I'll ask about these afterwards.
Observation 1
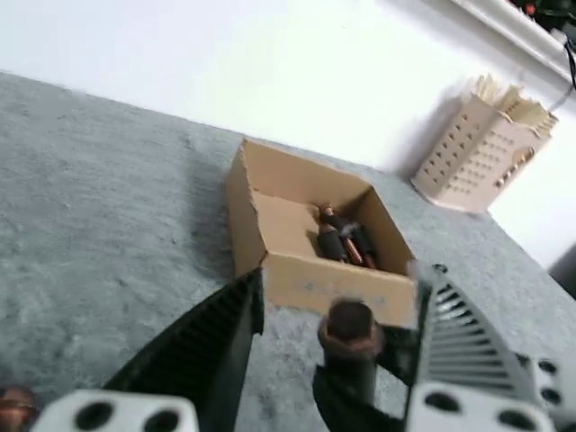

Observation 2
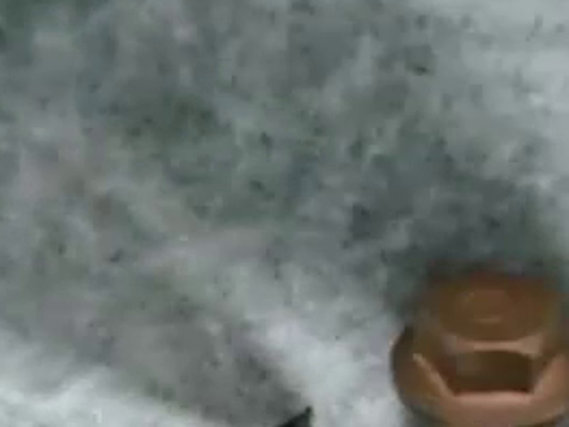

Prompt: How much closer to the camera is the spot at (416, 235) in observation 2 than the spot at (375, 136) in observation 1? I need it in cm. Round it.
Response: 51 cm.

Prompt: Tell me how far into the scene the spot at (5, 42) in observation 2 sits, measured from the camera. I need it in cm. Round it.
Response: 10 cm.

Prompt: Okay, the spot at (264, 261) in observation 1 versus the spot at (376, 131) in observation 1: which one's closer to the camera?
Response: The spot at (264, 261) in observation 1.

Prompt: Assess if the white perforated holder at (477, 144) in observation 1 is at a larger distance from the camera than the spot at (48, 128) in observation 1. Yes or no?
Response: Yes.

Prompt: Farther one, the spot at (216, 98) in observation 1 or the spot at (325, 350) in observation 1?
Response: The spot at (216, 98) in observation 1.

